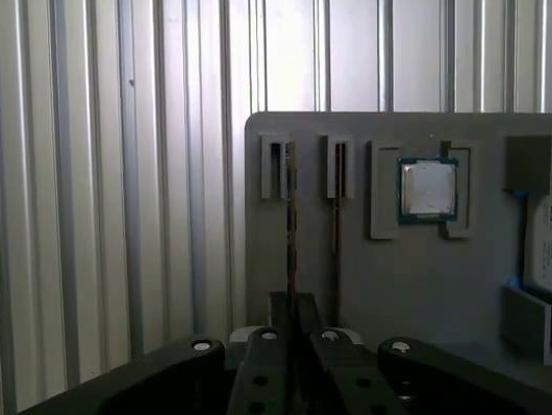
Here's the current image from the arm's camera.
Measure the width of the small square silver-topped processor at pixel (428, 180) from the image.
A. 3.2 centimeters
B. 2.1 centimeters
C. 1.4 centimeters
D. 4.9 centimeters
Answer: A. 3.2 centimeters
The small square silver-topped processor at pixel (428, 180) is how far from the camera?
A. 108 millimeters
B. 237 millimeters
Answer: B. 237 millimeters
